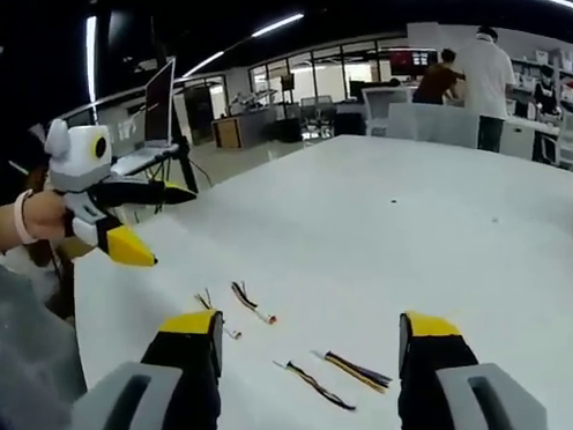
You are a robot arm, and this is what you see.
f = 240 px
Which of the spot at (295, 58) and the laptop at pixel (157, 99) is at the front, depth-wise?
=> the laptop at pixel (157, 99)
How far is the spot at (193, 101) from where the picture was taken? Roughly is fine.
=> 5.21 meters
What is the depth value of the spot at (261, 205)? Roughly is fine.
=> 0.54 meters
